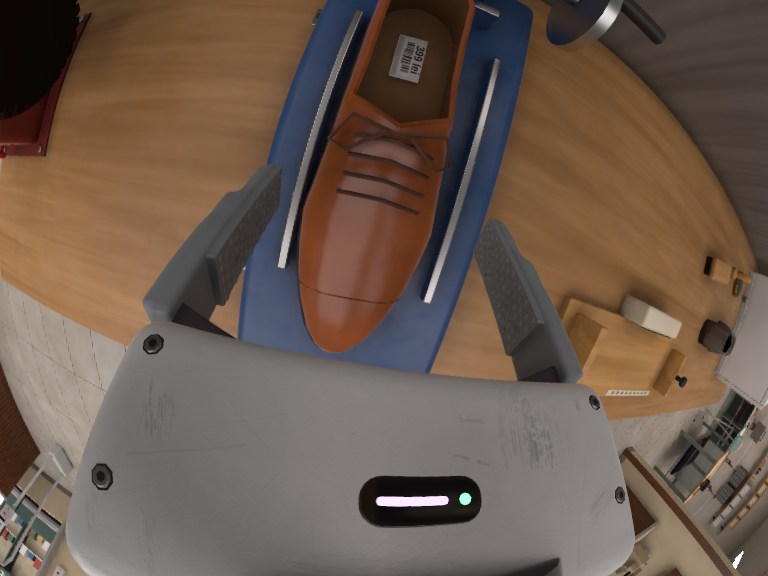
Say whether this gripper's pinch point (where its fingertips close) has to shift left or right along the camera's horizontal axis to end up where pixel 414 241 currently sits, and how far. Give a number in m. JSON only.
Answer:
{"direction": "right", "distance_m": 0.019}

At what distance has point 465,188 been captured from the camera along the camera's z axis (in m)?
0.221

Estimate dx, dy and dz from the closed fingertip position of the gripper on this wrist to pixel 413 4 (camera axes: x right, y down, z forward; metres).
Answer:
(0.022, -0.177, 0.009)

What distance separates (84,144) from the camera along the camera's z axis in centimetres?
21.1

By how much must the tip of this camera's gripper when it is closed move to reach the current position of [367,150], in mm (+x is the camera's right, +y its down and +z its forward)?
(-9, -33, 2)

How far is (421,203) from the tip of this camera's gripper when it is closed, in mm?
37

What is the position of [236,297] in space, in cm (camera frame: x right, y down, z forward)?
(-16.5, 1.1, 30.3)

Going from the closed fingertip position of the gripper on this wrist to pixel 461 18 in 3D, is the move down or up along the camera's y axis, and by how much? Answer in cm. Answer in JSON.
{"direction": "up", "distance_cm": 14.9}

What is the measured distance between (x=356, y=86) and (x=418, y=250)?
0.113m

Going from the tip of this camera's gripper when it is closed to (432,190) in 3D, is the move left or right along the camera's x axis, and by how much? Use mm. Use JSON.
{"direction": "right", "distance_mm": 28}

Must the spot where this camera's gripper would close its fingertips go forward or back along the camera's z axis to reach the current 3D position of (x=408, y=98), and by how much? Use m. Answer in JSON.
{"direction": "forward", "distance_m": 0.044}

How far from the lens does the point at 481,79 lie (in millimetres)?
206

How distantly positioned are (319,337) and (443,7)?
0.275 meters

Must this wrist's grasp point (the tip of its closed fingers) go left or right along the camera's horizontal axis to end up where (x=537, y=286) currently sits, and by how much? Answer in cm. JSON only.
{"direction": "right", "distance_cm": 6.1}

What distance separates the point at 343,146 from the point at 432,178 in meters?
0.053

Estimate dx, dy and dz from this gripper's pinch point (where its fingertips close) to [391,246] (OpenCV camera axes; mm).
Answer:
(4, 13, 45)

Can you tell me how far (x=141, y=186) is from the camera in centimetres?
24.8

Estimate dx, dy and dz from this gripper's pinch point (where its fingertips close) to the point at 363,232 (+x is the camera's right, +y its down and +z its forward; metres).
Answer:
(-0.013, 0.005, 0.037)

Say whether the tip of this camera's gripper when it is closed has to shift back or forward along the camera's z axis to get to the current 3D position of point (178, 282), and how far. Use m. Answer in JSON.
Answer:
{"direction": "back", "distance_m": 0.078}

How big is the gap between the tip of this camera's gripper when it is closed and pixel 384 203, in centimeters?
2.3
